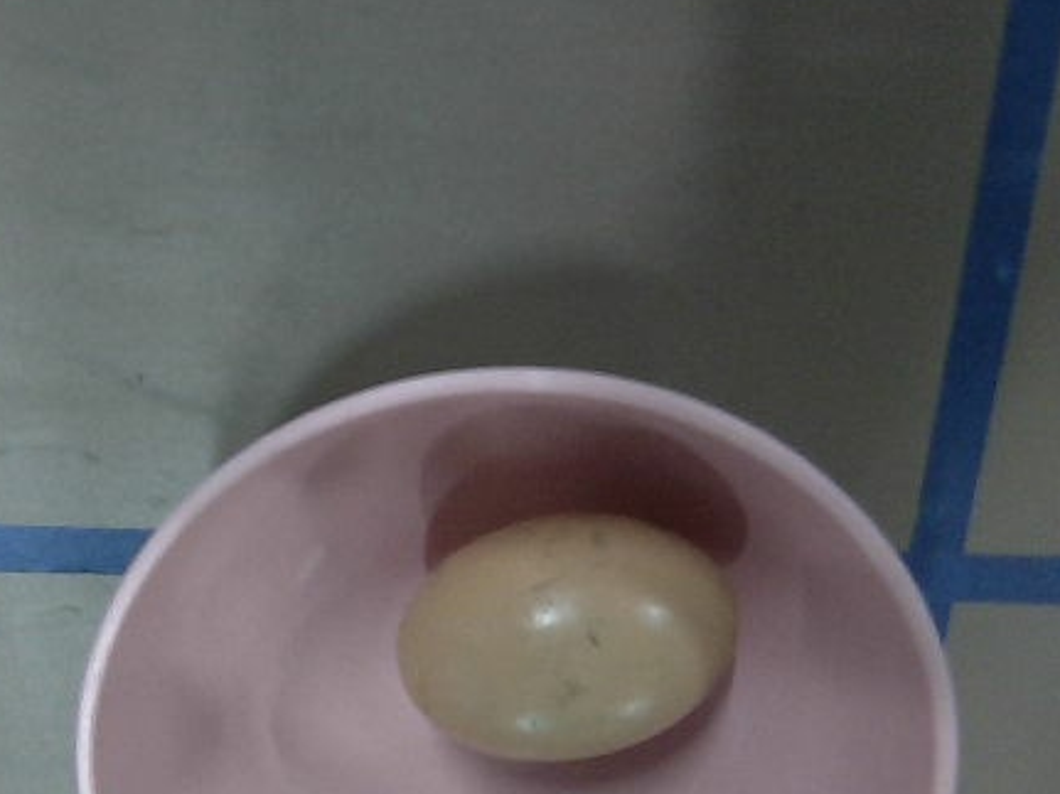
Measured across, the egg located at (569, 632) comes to 0.058 m.
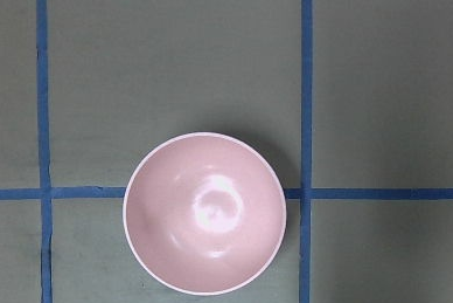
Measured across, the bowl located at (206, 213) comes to 0.135 m.
